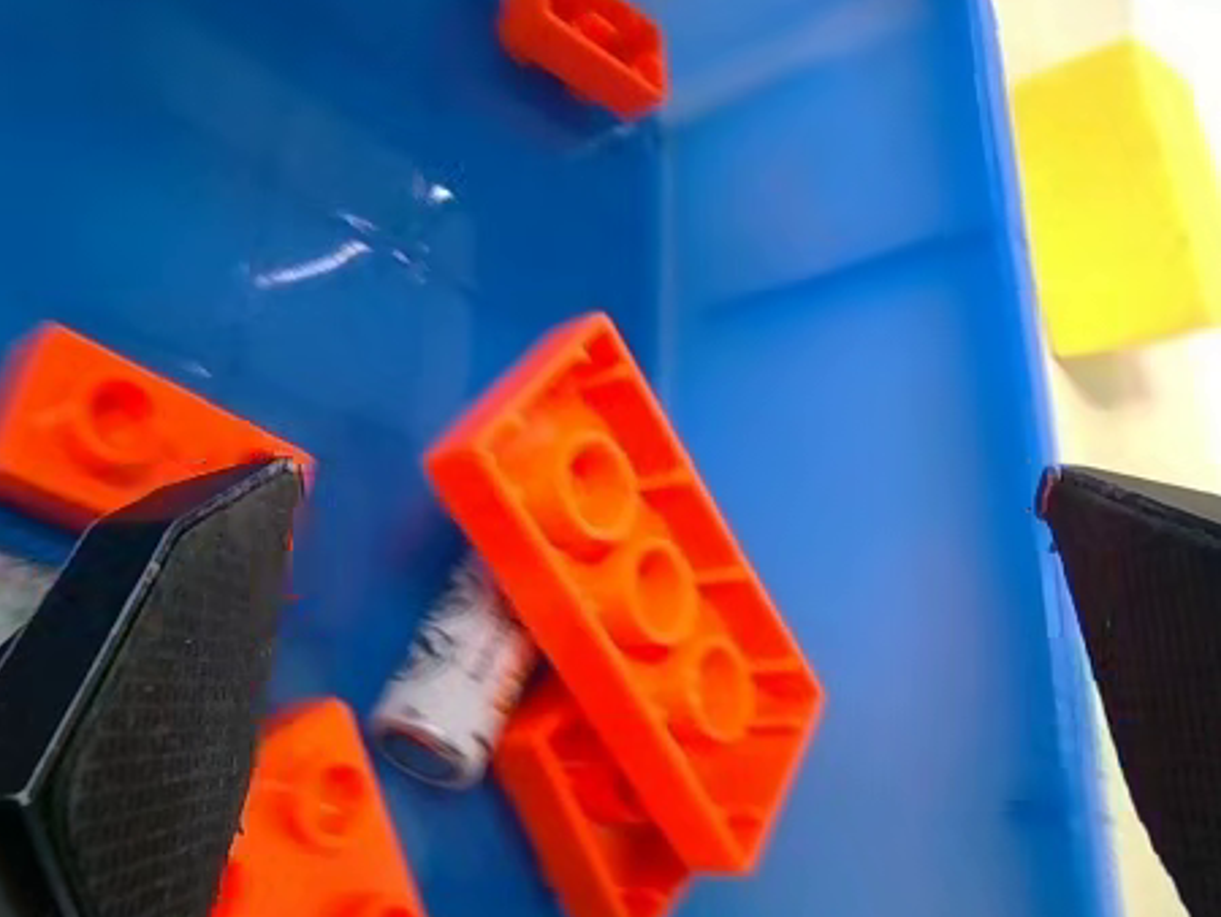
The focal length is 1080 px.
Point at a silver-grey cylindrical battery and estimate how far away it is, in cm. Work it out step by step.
Position in the image: (446, 704)
Edge pixels: (413, 648), (513, 703)
Apparent size = √((513 − 413)² + (703 − 648)²) = 114 px
Physical size ≈ 1.5 cm
Distance from the camera = focal length × physical size ÷ apparent size = 1080 × 1.5 ÷ 114 = 14.2 cm
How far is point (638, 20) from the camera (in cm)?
20.4
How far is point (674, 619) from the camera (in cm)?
14.0
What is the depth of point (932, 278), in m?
0.17
